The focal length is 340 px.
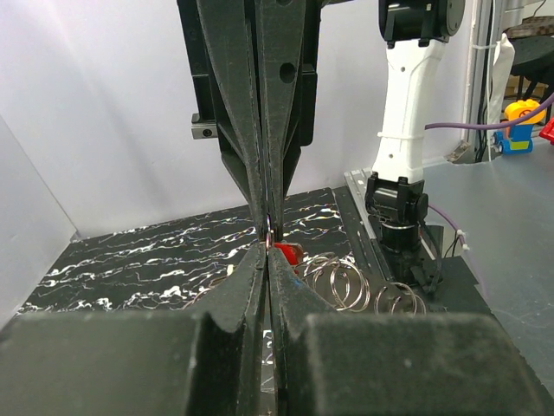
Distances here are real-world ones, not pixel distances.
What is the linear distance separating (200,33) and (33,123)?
0.793 metres

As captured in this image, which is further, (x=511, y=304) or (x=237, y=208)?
(x=237, y=208)

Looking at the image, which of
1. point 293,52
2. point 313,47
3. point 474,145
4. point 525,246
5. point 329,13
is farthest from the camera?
point 474,145

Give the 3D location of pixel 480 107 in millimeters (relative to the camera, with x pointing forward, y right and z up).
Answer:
(726, 455, 224)

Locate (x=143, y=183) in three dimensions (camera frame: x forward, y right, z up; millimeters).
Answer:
(851, -320, 69)

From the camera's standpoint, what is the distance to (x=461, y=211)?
644 millimetres

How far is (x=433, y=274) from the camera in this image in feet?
1.740

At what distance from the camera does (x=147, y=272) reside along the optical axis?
0.714 m

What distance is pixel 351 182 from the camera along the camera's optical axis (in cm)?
81.9

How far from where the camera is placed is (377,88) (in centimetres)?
73.8

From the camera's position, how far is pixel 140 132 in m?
0.775

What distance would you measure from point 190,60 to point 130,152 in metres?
0.691

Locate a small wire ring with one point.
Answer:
(267, 233)

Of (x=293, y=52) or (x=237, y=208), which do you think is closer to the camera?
(x=293, y=52)

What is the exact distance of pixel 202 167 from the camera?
0.826 m

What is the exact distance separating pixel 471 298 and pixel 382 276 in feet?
0.436

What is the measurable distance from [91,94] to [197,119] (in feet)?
2.107

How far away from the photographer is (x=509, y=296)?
0.476 m
